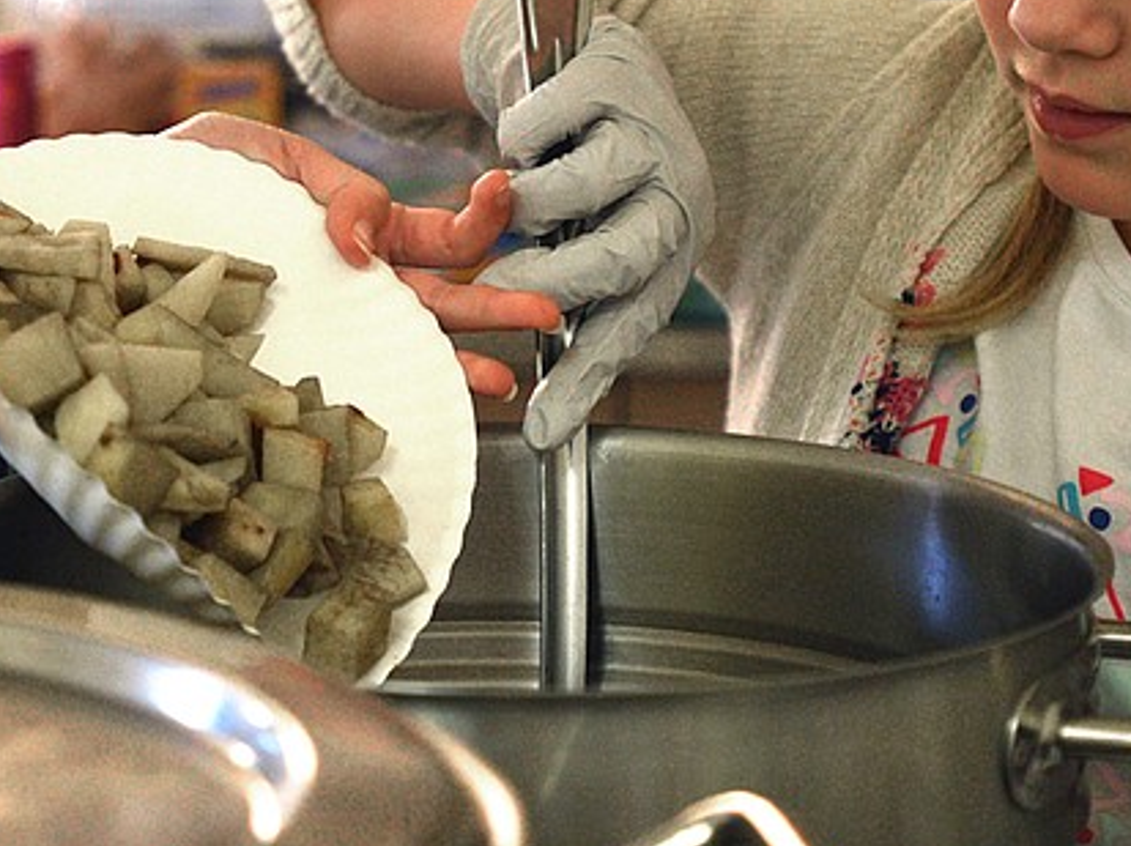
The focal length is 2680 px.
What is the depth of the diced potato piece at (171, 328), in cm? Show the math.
Opposite edges: (113, 327), (218, 337)
Actual size: about 3.1 cm
Apparent size = sqrt((218 - 113)^2 + (337 - 327)^2) = 105 px
Distance from the camera = focal length * actual size / apparent size = 2680 * 3.1 / 105 = 79.1 cm
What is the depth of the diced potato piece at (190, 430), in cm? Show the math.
Opposite edges: (141, 438), (248, 417)
Actual size: about 3.1 cm
Apparent size = sqrt((248 - 141)^2 + (438 - 417)^2) = 109 px
Distance from the camera = focal length * actual size / apparent size = 2680 * 3.1 / 109 = 76.2 cm
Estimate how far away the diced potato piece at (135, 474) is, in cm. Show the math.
Opposite edges: (98, 446), (177, 496)
Actual size: about 2.6 cm
Apparent size = sqrt((177 - 98)^2 + (496 - 446)^2) = 93 px
Distance from the camera = focal length * actual size / apparent size = 2680 * 2.6 / 93 = 74.9 cm
